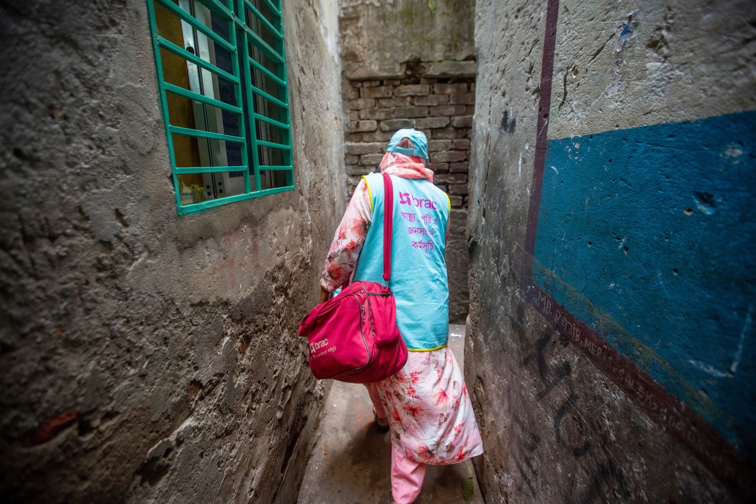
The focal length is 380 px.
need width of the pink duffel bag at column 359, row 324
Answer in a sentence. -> Measured across, the pink duffel bag at column 359, row 324 comes to 0.35 m.
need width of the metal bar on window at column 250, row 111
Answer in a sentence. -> Measured across, the metal bar on window at column 250, row 111 comes to 0.02 m.
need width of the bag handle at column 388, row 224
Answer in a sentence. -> Measured across, the bag handle at column 388, row 224 comes to 0.04 m.
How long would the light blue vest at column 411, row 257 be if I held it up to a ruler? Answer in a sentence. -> The actual length of the light blue vest at column 411, row 257 is close to 0.71 m.
